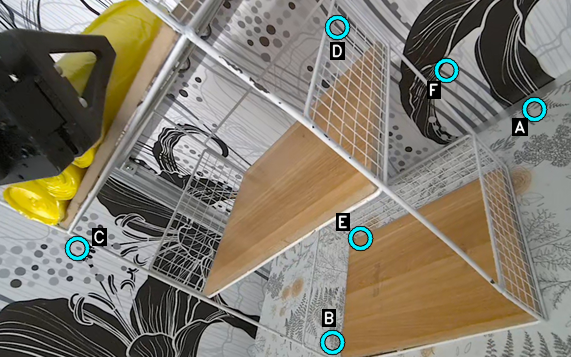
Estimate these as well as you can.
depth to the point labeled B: 0.579 m
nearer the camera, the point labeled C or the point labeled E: the point labeled E
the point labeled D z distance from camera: 0.509 m
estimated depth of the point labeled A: 0.458 m
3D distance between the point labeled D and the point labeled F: 0.173 m
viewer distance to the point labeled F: 0.512 m
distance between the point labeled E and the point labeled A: 0.327 m
